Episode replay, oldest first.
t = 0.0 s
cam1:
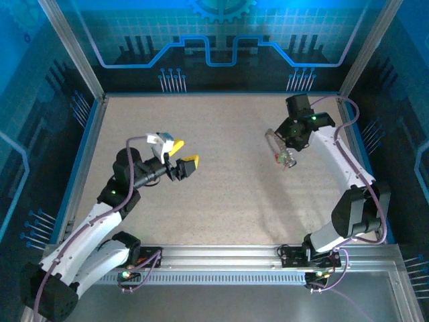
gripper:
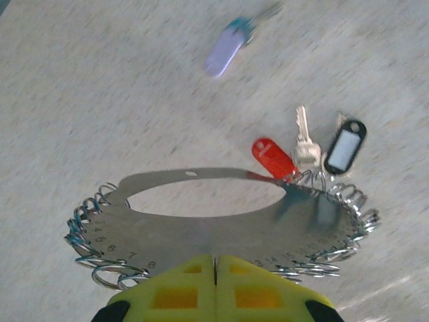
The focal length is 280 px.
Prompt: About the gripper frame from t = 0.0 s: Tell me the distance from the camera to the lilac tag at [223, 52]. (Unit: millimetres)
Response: 264

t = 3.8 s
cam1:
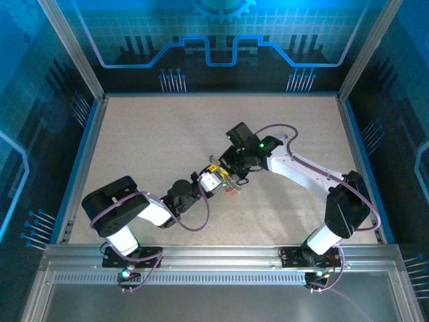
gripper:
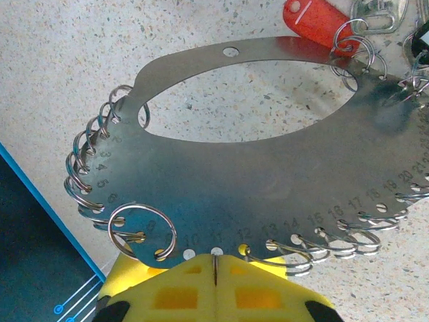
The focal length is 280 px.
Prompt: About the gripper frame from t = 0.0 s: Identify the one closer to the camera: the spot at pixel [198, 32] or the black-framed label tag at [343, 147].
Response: black-framed label tag at [343, 147]

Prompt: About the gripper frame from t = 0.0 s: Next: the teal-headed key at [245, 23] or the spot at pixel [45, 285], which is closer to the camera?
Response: teal-headed key at [245, 23]

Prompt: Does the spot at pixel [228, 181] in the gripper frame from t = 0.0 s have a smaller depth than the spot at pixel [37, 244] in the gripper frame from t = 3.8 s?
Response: yes

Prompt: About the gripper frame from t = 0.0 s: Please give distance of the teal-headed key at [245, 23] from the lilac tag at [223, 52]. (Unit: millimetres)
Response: 31

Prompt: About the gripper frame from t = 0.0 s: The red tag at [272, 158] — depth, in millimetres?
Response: 253

